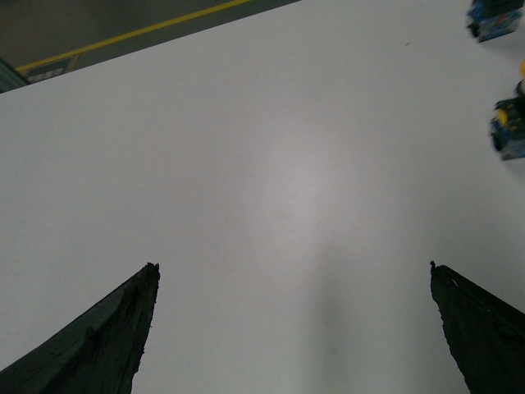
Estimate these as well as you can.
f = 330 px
Give me the range from the camera to the yellow button at (503, 116). (in millimetres)
=> 231mm
Relative to where the hand is now, is the yellow button at (503, 116) left or right?
=> Right
